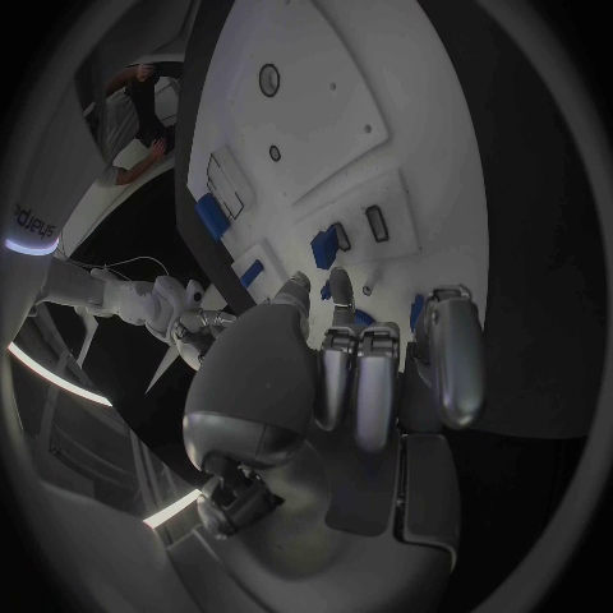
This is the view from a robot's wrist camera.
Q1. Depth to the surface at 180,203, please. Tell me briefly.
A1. Approximately 35.2 cm.

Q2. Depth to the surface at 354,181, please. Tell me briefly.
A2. Approximately 11.7 cm.

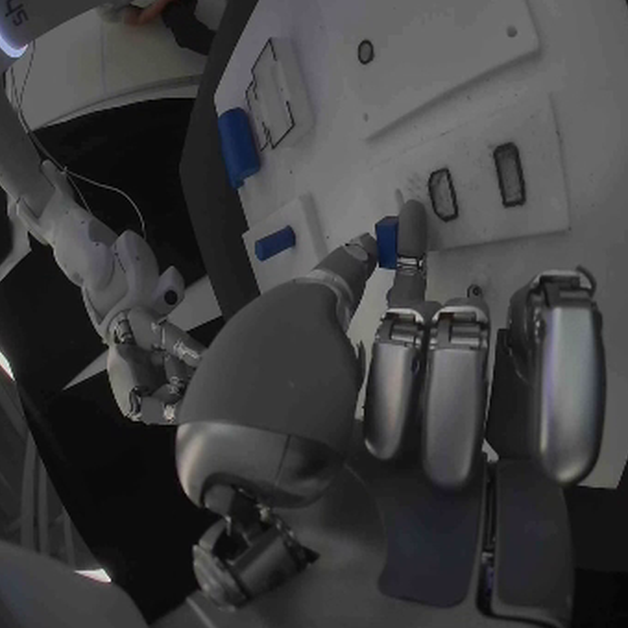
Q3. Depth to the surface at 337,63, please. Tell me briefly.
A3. Approximately 13.8 cm.

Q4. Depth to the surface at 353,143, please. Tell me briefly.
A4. Approximately 15.5 cm.

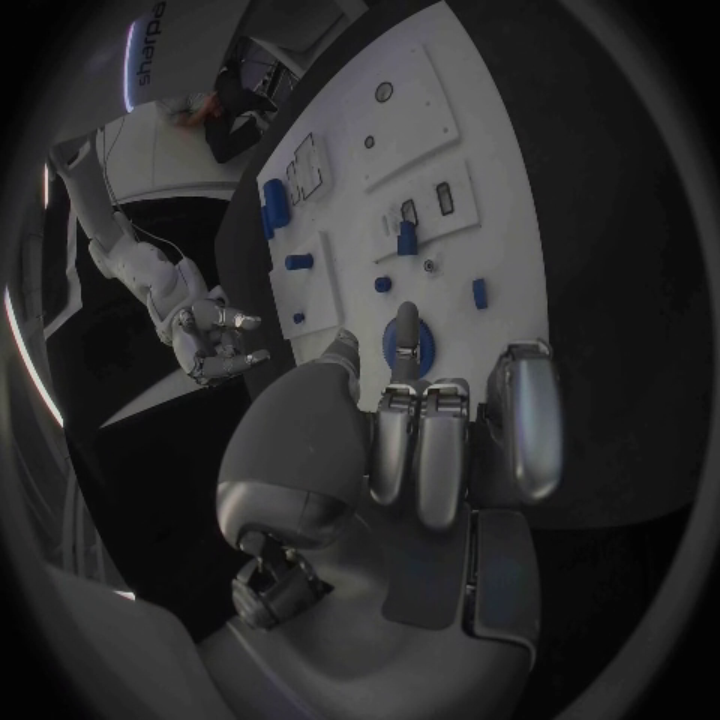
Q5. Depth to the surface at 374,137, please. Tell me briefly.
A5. Approximately 16.8 cm.

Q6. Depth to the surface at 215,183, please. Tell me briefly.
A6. Approximately 98.3 cm.

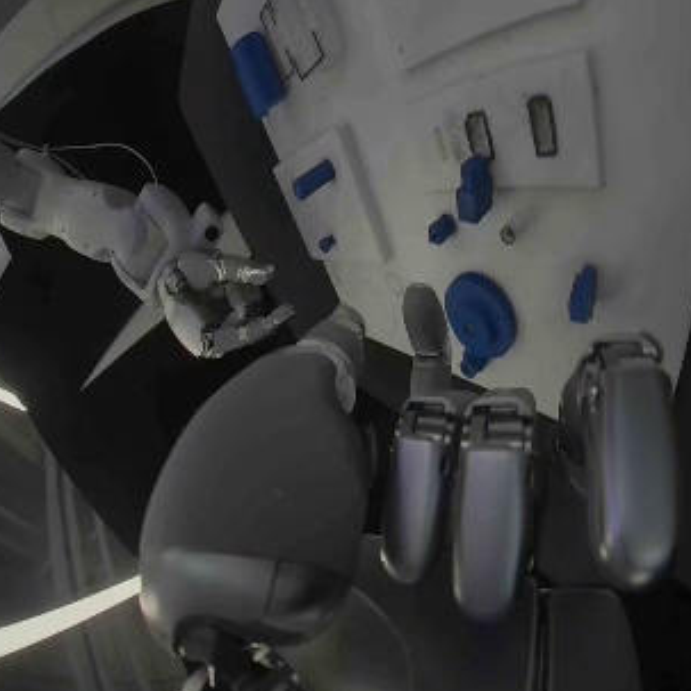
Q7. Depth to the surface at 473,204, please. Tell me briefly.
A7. Approximately 14.9 cm.

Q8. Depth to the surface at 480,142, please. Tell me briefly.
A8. Approximately 14.6 cm.

